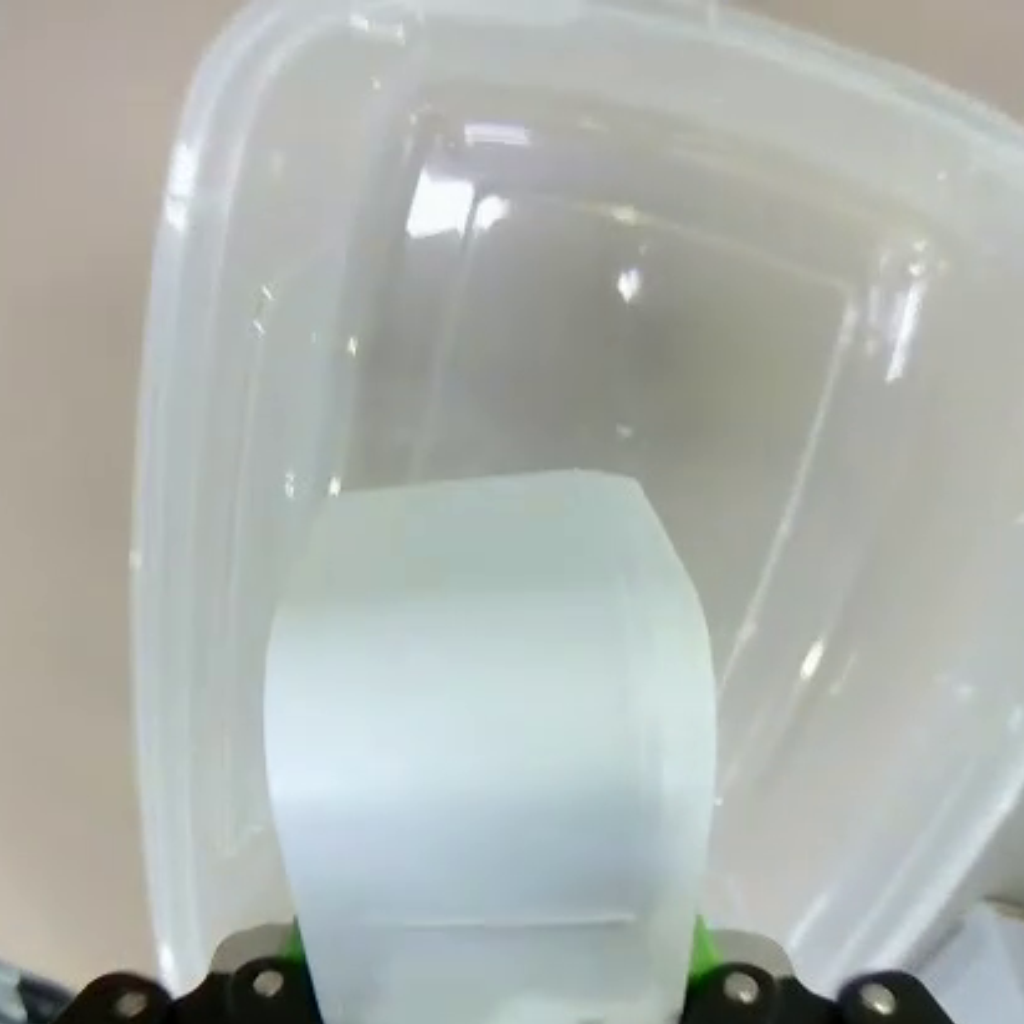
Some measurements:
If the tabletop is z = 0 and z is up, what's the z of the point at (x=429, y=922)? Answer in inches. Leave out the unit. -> 7.8
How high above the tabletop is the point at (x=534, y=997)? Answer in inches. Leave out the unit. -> 7.8
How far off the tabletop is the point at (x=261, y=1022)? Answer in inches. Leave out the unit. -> 8.2
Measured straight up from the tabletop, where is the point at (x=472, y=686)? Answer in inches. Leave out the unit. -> 7.5
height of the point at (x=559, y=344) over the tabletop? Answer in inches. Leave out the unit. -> 0.0
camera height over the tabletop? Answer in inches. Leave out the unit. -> 10.3
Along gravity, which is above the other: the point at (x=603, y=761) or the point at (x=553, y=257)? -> point at (x=603, y=761)
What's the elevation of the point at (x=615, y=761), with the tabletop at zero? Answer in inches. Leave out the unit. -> 7.6
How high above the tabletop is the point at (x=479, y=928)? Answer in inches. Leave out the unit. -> 7.8
